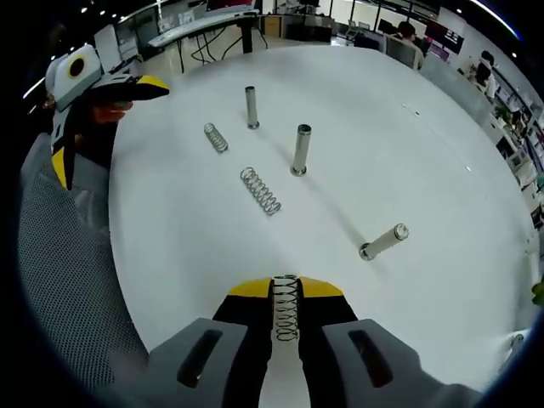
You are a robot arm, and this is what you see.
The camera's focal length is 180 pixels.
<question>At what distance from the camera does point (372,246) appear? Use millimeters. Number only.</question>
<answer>130</answer>
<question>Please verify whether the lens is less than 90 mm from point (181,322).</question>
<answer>no</answer>
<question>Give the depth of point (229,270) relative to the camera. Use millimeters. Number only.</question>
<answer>139</answer>
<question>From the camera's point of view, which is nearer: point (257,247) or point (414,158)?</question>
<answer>point (257,247)</answer>
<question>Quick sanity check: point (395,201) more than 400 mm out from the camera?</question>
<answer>no</answer>
